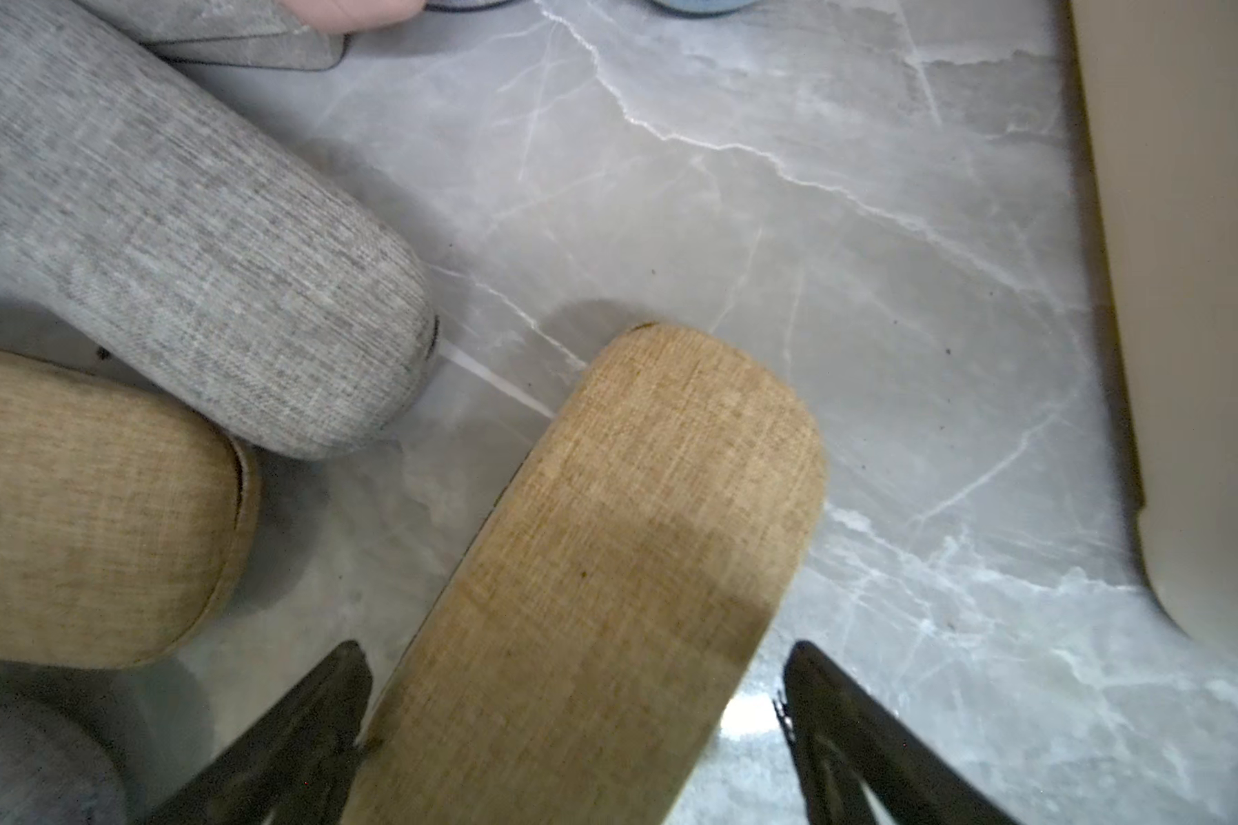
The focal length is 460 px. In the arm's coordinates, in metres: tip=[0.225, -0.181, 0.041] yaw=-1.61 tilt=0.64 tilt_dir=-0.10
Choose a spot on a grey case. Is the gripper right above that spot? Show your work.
Grey case: pixel (164, 249)
Going straight down, the gripper lands at: (573, 670)
Error right in the picture: about -0.088 m
Error up in the picture: about 0.083 m
Picture right, in the arm's axes = (cos(yaw), sin(yaw)) = (cos(-1.61), sin(-1.61)) = (-0.039, -0.999)
Picture up, in the arm's axes = (-sin(yaw), cos(yaw)) = (0.999, -0.039)
Move = error right * picture right + error up * picture up = -0.088 * (-0.039, -0.999) + 0.083 * (0.999, -0.039) = (0.086, 0.085) m
Target = tip + move = (0.225, -0.181) + (0.086, 0.085) = (0.311, -0.096) m
Length of the move = sqrt(0.086^2 + 0.085^2) = 0.121 m
Lined up (within 0.02 m)? 0.121 >= 0.02, so no
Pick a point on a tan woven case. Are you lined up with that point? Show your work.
Tan woven case: pixel (595, 573)
Going straight down, the gripper lands at: (573, 670)
Error right in the picture: about 0.004 m
Error up in the picture: about 0.019 m
Picture right, in the arm's axes = (cos(yaw), sin(yaw)) = (cos(-1.61), sin(-1.61)) = (-0.039, -0.999)
Picture up, in the arm's axes = (-sin(yaw), cos(yaw)) = (0.999, -0.039)
Move = error right * picture right + error up * picture up = 0.004 * (-0.039, -0.999) + 0.019 * (0.999, -0.039) = (0.019, -0.005) m
Target = tip + move = (0.225, -0.181) + (0.019, -0.005) = (0.244, -0.186) m
Length of the move = sqrt(0.019^2 + (-0.005)^2) = 0.01965 m
Lined up (within 0.02 m)? 0.01965 < 0.02, so yes
